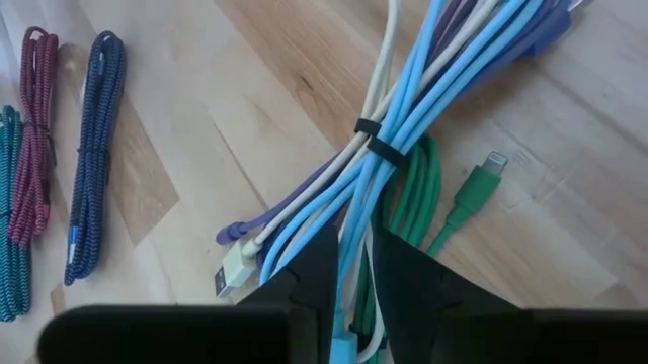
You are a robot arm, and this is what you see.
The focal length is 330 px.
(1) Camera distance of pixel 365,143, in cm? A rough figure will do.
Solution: 11
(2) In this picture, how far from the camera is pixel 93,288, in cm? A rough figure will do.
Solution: 20
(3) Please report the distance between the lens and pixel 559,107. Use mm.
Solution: 111
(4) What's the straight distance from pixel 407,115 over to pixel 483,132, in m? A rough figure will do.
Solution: 0.04
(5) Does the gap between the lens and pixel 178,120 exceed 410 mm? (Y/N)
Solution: N.
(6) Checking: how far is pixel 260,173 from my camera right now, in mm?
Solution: 161
